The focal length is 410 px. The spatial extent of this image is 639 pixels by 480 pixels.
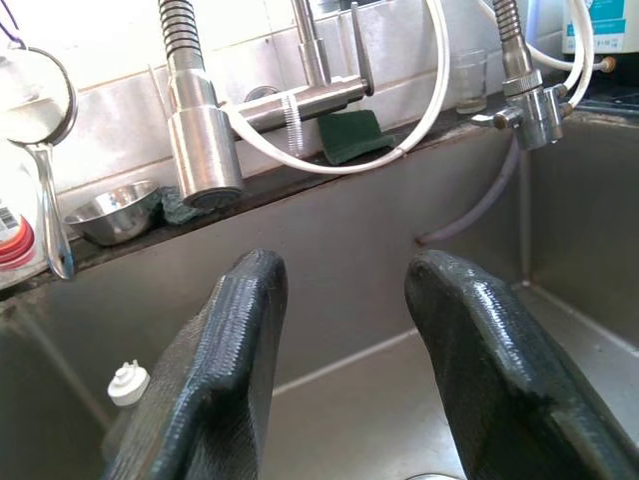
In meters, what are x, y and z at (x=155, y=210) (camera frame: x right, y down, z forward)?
(-0.149, -0.023, 0.355)

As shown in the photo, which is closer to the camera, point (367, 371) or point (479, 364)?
point (479, 364)

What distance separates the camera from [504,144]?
406mm

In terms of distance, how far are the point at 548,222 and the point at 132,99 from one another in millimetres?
434

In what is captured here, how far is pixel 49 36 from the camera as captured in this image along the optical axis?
34.8 cm

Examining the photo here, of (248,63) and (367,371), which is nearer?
(248,63)

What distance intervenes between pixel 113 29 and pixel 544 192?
0.447 m

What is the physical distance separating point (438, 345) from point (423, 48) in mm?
406

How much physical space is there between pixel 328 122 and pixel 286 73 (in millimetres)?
63

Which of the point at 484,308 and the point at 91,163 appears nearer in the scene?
the point at 484,308

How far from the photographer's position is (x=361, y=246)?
1.328 feet

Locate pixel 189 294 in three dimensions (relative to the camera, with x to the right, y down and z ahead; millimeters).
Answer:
(-122, 54, 368)

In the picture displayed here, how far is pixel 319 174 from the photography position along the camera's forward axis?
0.376 m

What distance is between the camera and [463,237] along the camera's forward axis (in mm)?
438

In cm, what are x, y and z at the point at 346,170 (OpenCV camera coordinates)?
(2.3, -5.9, 35.9)

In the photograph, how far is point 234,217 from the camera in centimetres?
35.4

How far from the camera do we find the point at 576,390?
5.5 centimetres

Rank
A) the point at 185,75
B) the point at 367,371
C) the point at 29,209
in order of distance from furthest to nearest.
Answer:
1. the point at 367,371
2. the point at 29,209
3. the point at 185,75

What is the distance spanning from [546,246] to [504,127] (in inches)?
8.78

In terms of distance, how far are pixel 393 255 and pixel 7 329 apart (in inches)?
13.67

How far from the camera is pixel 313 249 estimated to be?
38.9 centimetres

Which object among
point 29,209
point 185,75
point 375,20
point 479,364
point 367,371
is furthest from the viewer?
point 367,371

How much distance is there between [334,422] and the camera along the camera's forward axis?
39.7cm
